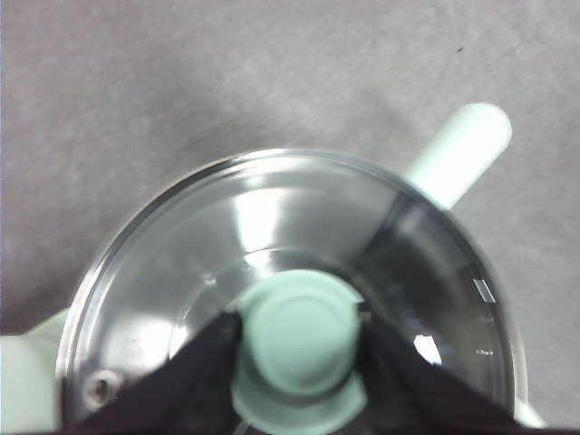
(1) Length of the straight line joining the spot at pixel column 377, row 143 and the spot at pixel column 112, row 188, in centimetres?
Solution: 21.4
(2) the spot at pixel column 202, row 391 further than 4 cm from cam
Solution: yes
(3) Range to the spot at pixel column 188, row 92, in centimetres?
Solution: 35.0
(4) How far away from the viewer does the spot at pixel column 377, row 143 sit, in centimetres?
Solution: 34.3
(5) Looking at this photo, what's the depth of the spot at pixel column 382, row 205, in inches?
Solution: 7.0
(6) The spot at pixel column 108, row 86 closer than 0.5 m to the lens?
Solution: yes
